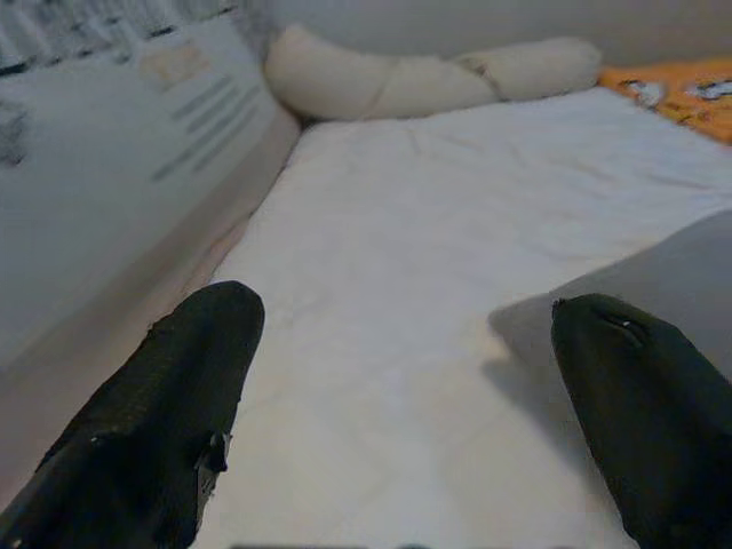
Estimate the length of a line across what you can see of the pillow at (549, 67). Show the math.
Actual size ≈ 26.0 cm
Endpoints: (485, 78), (600, 60)
Size in the image = √((600 - 485)² + (78 - 60)²) = 116 px
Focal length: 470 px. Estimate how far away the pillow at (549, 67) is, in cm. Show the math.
Distance = focal length × actual size / size in the image = 470 × 26.0 / 116 = 105.3 cm
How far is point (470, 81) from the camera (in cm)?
102.4
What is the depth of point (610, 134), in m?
0.82
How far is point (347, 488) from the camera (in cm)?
32.0
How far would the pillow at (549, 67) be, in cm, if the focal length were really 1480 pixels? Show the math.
Distance = focal length × actual size / size in the image = 1480 × 26.0 / 116 = 331.7 cm
